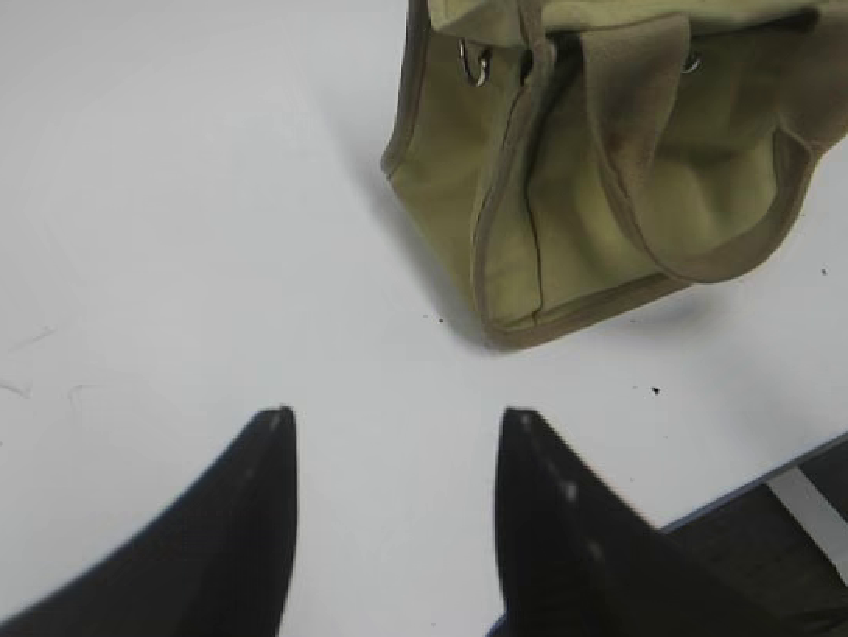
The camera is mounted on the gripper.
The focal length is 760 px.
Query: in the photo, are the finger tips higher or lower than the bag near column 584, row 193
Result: In the photo, the finger tips appear lower than the bag near column 584, row 193.
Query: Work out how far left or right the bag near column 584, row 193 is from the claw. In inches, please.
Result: I'd say 3.3 in to the right.
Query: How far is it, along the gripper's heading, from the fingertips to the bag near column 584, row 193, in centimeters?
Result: Around 22.3 cm to go.
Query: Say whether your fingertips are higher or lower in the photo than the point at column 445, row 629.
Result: The fingertips are higher in the photo.
